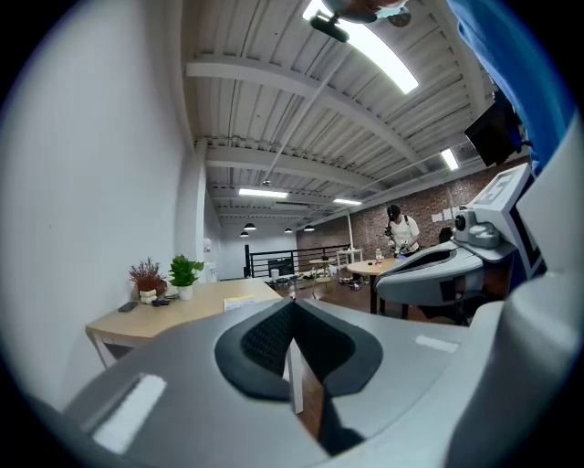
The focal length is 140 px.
Query: Straight-line distance, the spot at [175, 167] to the book @ [238, 300] in metres? Roughly is fine. Leave out the unit.
Result: 1.8
Query: Straight-line distance, the spot at [230, 140] to the spot at [372, 199] in metres? Roughly is fine. Leave out the unit.
Result: 5.2
Query: Straight-line distance, the spot at [320, 115] to the spot at [358, 161] in metres? Roughly is fine. Leave out the unit.
Result: 1.8
Query: Straight-line distance, the spot at [250, 196] to the spot at [323, 202] in metres? Roughly is fine. Leave out the unit.
Result: 2.8
Query: How far back from the book @ [238, 300] is the spot at [372, 199] along the optical axis in metres? Roughly is fine. Leave out the unit.
Result: 4.2
Query: farther from camera: the spot at [320, 115] or the spot at [175, 167]?
Result: spot at [320, 115]
Query: What's the distance from my viewpoint to the spot at [358, 161] in metres? Roughly is fine. Leave out the unit.
Result: 3.1
Query: How far off is the spot at [323, 202] from whoever took this picture in metres? Roughly is fine. Leave out the unit.
Result: 5.4
